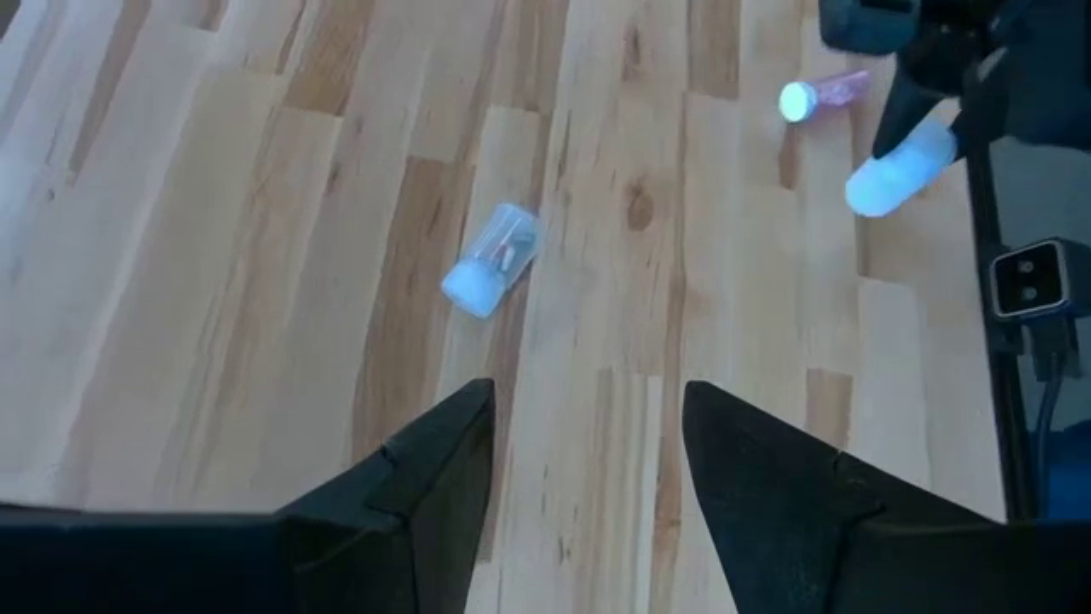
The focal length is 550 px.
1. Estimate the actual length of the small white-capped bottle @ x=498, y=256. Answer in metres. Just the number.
0.067
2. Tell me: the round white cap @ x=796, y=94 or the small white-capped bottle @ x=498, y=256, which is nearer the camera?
small white-capped bottle
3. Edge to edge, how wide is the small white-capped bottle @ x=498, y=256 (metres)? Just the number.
0.032
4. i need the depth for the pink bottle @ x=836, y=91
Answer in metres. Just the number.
0.397
